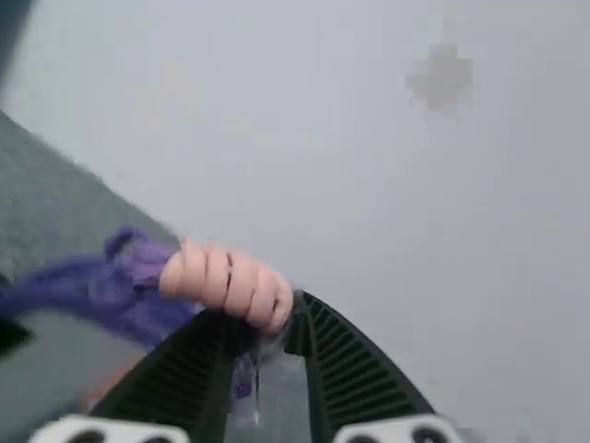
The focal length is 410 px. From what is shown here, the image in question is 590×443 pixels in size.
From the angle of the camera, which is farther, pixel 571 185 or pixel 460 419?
pixel 460 419

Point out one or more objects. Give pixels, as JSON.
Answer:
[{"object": "cord", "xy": [102, 287]}]

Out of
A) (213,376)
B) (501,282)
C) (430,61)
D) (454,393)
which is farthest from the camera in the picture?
(454,393)

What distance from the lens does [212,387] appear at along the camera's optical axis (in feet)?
0.291

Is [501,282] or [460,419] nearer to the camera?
[501,282]

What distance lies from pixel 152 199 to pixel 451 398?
49.2 centimetres

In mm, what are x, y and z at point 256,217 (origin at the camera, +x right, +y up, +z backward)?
(-62, 6, -548)

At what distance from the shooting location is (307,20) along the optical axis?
1.494 ft

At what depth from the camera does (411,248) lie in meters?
0.512

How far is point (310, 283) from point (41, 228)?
32.1 cm

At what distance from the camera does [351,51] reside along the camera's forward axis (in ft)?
1.493

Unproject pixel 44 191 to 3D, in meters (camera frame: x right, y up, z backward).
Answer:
(-0.311, 0.037, -0.501)

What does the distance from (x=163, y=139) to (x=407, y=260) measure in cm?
34.9

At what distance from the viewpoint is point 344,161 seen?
497mm

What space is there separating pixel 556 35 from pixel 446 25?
0.346 feet

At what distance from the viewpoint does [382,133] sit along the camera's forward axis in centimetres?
47.6

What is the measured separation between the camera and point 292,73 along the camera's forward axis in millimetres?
477

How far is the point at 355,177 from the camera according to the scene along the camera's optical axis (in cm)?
50.0
